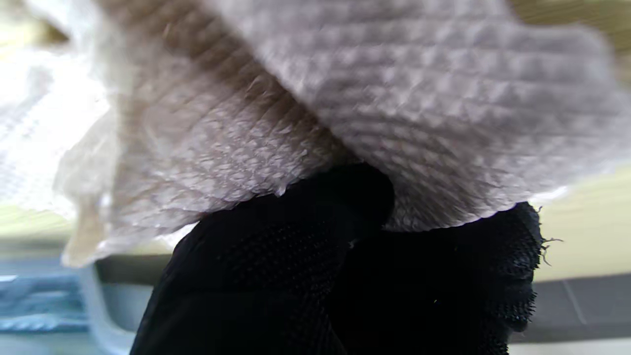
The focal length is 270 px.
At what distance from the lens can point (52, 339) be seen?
0.177 m

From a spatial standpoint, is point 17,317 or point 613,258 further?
point 613,258

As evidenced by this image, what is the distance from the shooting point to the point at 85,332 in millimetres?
189

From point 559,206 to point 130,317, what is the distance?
0.922ft

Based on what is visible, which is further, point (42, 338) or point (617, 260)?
point (617, 260)

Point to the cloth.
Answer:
(305,99)

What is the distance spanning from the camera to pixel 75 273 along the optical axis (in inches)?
7.58

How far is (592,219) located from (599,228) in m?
0.034

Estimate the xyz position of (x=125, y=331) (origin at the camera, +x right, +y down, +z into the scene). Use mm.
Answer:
(-117, 96, 173)

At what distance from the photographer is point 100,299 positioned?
0.182 metres

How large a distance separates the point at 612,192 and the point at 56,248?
0.342 metres

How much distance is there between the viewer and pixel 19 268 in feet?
0.643

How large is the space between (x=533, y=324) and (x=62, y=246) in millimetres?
613

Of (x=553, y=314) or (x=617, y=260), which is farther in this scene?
(x=553, y=314)

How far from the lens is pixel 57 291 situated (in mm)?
225

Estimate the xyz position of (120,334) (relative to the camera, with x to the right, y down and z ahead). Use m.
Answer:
(-0.118, 0.096, 0.170)

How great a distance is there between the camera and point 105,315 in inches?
6.94

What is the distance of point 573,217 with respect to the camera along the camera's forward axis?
176mm
